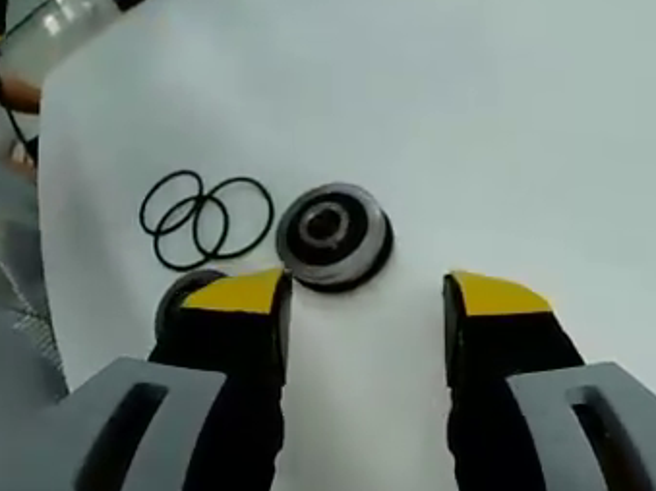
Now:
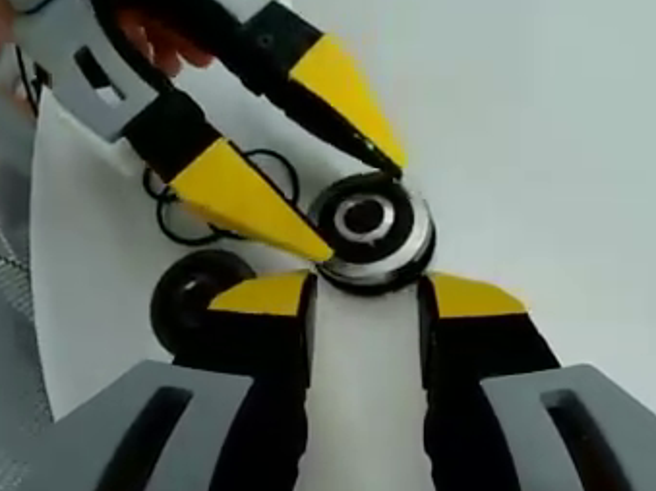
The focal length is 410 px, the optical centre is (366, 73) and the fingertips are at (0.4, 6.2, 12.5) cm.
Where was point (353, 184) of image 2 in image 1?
[314, 196]
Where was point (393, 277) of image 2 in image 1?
[359, 274]
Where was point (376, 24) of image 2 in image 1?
[336, 42]
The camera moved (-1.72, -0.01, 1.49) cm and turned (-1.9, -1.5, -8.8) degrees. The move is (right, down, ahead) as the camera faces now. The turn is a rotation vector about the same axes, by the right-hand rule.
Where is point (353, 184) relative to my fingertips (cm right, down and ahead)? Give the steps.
Same point in image 1: (314, 196)
Lens distortion: small
Corrected for the turn = (314, 196) rotated by (1.9, 1.5, 8.8) degrees = (308, 173)
Parallax in x = 308 − 353 = -45 px
Pixels from centre = 308 − 366 = -58 px
Depth = (focal length × move right − pixels from centre × move ahead) ÷ parallax = (410 × (-1.72) − (-58) × 1.49) ÷ (-45) = (-705.2 − (-86.42)) ÷ (-45) = -618.78 ÷ (-45) = 13.8 cm
Right of the camera = (x − centre x) × depth ÷ focal length = (353 − 366) × 13.8 ÷ 410 = -0.4 cm
Down from the camera = (y − centre y) × depth ÷ focal length = (184 − 73) × 13.8 ÷ 410 = 3.7 cm
From the fingertips = (right, down, depth) − fingertips = (-0.4, 3.7, 13.8) − (0.4, 6.2, 12.5) = (-0.8, -2.5, 1.3) cm
Between the fingers? no
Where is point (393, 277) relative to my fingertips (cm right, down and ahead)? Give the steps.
Same point in image 1: (359, 274)
Lens distortion: too large to triangulate
Depth ≈ 11.3 cm
Right of the camera ≈ 0.8 cm
Down from the camera ≈ 6.2 cm
From the fingertips = (right, down, depth) − fingertips = (0.8, 6.2, 11.3) − (0.4, 6.2, 12.5) = (0.4, 0.0, -1.2) cm
Between the fingers? yes
